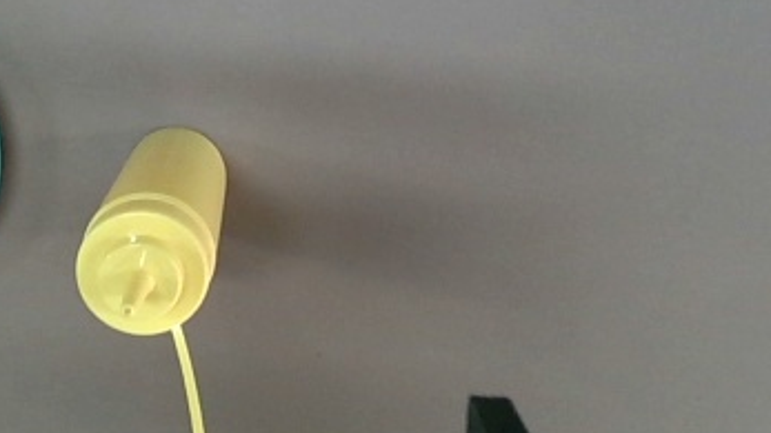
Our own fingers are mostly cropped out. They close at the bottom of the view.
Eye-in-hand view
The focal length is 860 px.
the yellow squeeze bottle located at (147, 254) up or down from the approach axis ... down
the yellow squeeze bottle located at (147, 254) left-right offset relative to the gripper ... left by 4.6 centimeters
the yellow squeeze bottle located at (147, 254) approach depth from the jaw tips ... 22.1 centimeters
